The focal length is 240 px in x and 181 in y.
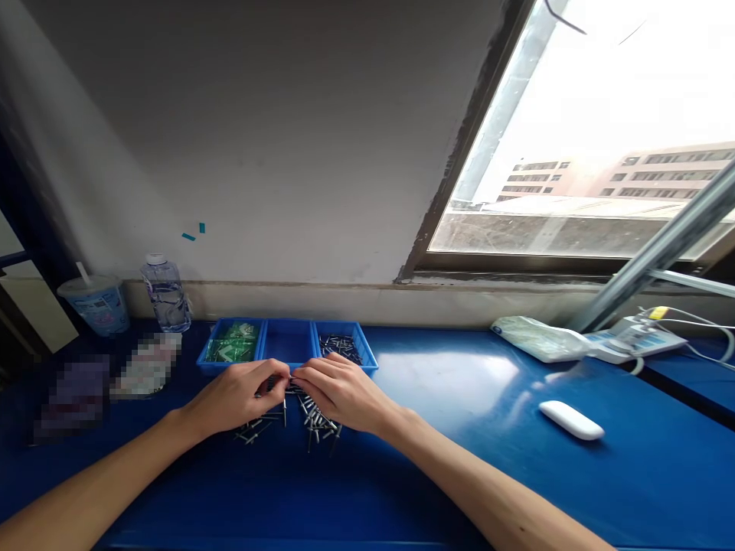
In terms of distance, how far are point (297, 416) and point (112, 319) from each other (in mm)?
412

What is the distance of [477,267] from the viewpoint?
728mm

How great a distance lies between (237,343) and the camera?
14.77 inches

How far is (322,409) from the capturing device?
11.61 inches

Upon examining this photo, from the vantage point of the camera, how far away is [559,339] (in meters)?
0.617

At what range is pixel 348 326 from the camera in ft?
1.723

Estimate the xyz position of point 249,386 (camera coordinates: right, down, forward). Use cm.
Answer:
(-13.3, 16.9, 25.0)

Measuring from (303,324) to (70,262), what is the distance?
0.502m

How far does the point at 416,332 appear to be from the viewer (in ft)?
2.106

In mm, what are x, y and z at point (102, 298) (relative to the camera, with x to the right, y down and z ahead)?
(-463, 55, 309)

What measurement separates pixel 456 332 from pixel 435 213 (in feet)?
1.234

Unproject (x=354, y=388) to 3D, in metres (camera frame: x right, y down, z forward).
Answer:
(-0.018, 0.179, 0.299)

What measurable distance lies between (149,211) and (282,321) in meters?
0.383

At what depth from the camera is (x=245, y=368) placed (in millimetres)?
260

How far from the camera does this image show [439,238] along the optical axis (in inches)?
23.82

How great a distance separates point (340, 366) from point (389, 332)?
0.303 m

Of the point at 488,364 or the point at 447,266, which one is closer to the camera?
the point at 488,364

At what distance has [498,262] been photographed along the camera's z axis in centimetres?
73.0

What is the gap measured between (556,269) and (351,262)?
0.580 m
